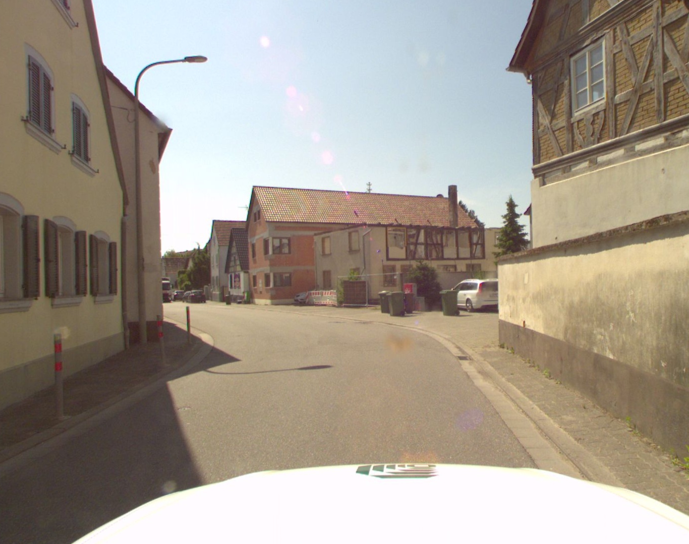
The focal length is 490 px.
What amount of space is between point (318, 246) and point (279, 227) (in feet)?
17.3

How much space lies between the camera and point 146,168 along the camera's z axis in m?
14.1

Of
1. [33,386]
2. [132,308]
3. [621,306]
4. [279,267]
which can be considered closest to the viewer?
[621,306]

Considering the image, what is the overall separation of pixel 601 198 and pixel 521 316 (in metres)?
2.70

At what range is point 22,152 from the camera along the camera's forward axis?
760cm

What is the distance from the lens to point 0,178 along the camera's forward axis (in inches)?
270

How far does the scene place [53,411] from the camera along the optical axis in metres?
6.48

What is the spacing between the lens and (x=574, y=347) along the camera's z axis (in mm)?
5989

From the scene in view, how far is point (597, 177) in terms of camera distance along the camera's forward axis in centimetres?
891

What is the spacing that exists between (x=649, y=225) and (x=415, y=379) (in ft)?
14.0

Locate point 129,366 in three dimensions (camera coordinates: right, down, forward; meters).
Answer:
(-4.07, 1.80, 9.86)

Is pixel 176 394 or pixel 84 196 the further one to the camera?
pixel 84 196

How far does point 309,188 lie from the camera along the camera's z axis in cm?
4754

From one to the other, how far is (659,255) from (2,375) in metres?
7.76

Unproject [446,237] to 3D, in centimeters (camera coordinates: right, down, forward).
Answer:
(790, -257, 3662)

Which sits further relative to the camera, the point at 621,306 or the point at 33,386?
the point at 33,386

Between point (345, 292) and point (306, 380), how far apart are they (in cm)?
2377

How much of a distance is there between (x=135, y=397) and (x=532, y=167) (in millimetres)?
9175

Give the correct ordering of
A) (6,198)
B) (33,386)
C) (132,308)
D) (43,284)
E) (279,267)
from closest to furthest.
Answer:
(6,198) → (33,386) → (43,284) → (132,308) → (279,267)

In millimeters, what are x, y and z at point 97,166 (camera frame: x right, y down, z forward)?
(-5272, -2247, 11221)

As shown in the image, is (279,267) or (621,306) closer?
(621,306)

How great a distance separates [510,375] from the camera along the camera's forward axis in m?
7.35

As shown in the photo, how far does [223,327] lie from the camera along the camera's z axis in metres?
18.4
